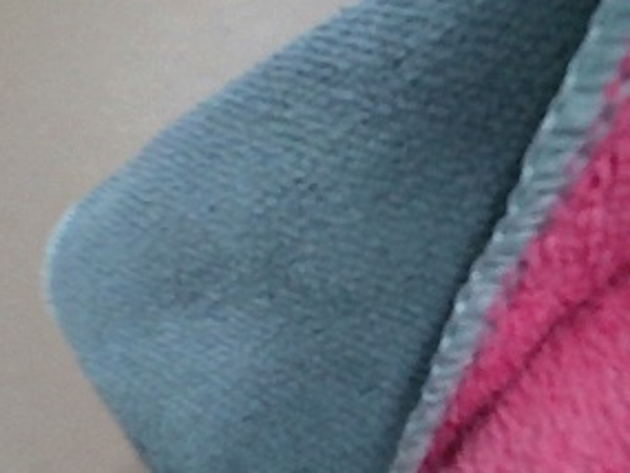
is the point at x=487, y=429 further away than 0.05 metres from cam yes
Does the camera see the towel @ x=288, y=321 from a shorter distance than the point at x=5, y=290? yes
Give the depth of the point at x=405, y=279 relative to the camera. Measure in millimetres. 91 millimetres or so.
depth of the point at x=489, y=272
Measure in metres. About 0.084 metres from the camera.
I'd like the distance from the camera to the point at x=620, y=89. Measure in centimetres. Approximately 7.3 centimetres.
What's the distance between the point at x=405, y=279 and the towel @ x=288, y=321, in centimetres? Estimated: 1.6 centimetres.
